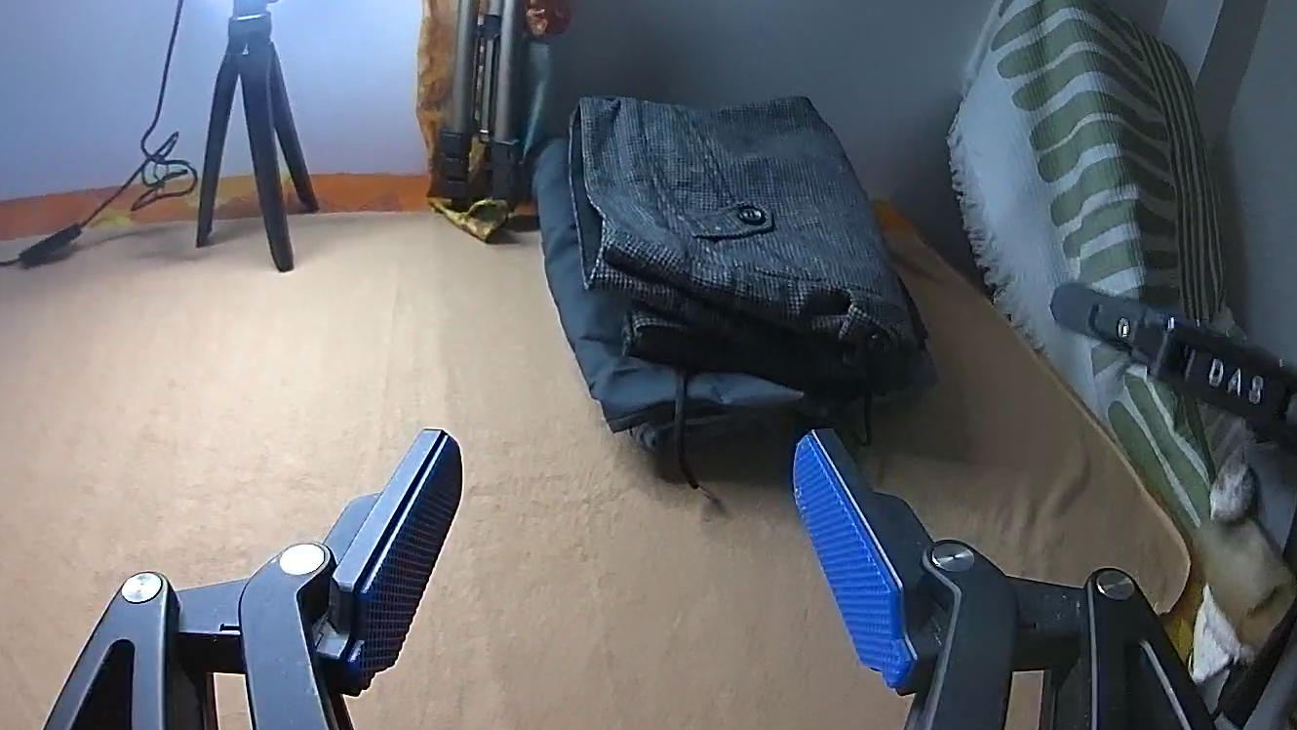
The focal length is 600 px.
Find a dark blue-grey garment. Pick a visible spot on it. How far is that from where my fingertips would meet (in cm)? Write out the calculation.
Where the fingertips would meet: at (631, 439), depth ~ 13.1 cm
Dark blue-grey garment: at (739, 234), depth ~ 37.7 cm
Ahead = object depth - fingertip depth = 37.7 - 13.1 = 24.6 cm
Right of the fingertips ~ 6.8 cm
Down from the fingertips ~ -6.5 cm
Straight-line distance = sqrt(ahead**2 + right**2 + down**2) = sqrt(24.6**2 + 6.8**2 + (-6.5)**2) = 26.3 cm
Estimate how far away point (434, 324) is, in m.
0.378
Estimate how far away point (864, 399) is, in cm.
36.9
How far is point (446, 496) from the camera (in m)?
0.100
